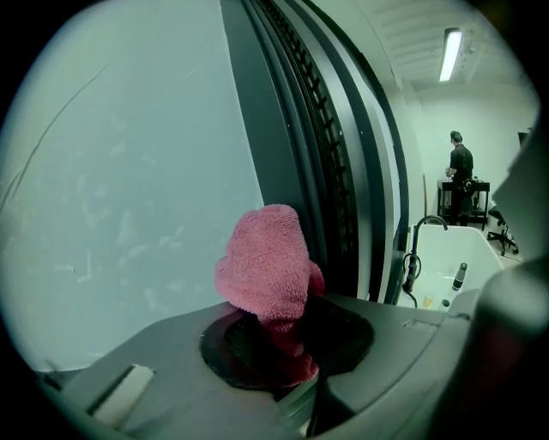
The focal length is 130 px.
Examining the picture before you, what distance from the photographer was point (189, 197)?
90 mm

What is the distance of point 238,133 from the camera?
10.6 cm

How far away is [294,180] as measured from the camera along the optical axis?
9.9 cm

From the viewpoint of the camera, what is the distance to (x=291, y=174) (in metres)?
0.099

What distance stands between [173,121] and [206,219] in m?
0.088

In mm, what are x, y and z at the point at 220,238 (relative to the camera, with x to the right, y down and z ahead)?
(-48, 16, 107)

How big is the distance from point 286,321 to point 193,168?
0.421 feet

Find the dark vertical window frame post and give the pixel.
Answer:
(318,162)

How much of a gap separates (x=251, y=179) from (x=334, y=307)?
118 mm

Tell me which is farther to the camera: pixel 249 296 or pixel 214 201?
pixel 214 201

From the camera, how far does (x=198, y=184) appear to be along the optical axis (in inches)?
3.65

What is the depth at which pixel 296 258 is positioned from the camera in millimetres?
77

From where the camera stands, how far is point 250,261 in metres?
0.074

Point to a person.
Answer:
(461, 168)

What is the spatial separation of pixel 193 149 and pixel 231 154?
0.106ft

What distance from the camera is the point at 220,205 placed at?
0.104 meters

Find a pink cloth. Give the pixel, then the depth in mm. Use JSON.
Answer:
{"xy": [267, 273], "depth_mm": 71}

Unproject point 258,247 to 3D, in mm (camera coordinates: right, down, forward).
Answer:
(-10, 16, 77)
